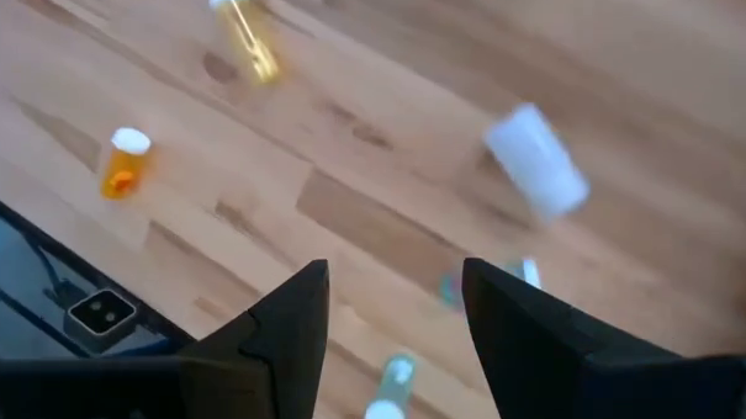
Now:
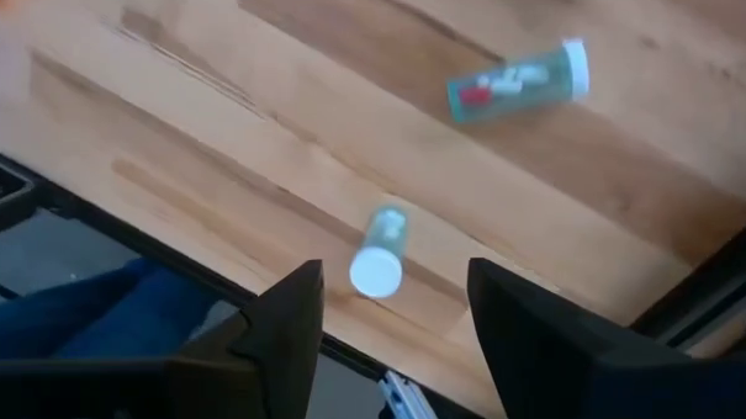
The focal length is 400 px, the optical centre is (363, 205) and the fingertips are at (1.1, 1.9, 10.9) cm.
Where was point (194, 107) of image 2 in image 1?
[258, 269]
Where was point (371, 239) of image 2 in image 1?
[386, 381]
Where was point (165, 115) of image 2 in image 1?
[237, 271]
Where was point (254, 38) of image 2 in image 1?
[306, 230]
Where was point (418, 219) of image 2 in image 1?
[423, 367]
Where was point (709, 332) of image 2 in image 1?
out of view
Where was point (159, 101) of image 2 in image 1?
[234, 262]
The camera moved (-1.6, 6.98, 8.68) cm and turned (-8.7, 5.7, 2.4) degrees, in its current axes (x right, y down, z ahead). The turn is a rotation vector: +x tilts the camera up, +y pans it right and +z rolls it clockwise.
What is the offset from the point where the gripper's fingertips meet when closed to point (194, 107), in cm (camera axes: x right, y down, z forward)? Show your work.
In image 1: (258, 269)
Lens distortion: small
Corrected for the turn = (258, 269) rotated by (8.7, -5.7, -2.4) degrees = (217, 214)
Parallax in y = 214 - 107 = 107 px
Pixels from centre = 214 - 205 = 9 px
Depth = (focal length · move down - pixels from centre · move ahead) / parallax = (400 · 6.98 - 9 · 8.68) / 107 = (2792 - 78.12) / 107 = 2713.88 / 107 = 25.4 cm
Right of the camera ≈ -10.8 cm
Down from the camera ≈ -6.3 cm
From the fingertips = (right, down, depth) - fingertips = (-10.8, -6.3, 25.4) - (1.1, 1.9, 10.9) = (-11.9, -8.2, 14.5) cm
Between the fingers? no
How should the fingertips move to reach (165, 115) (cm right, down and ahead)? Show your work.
In image 1: (237, 271)
Lens distortion: small
Corrected for the turn = (237, 271) rotated by (8.7, -5.7, -2.4) degrees = (196, 217)
Parallax in y = 217 - 115 = 102 px
Pixels from centre = 217 - 205 = 12 px
Depth = (focal length · move down - pixels from centre · move ahead) / parallax = (400 · 6.98 - 12 · 8.68) / 102 = (2792 - 104.16) / 102 = 2687.84 / 102 = 26.4 cm
Right of the camera = (x - centre x) · depth / focal length = (165 - 363) · 26.4 / 400 = -13.1 cm
Down from the camera = (y - centre y) · depth / focal length = (115 - 205) · 26.4 / 400 = -5.9 cm
From the fingertips = (right, down, depth) - fingertips = (-13.1, -5.9, 26.4) - (1.1, 1.9, 10.9) = (-14.2, -7.8, 15.5) cm
Between the fingers? no
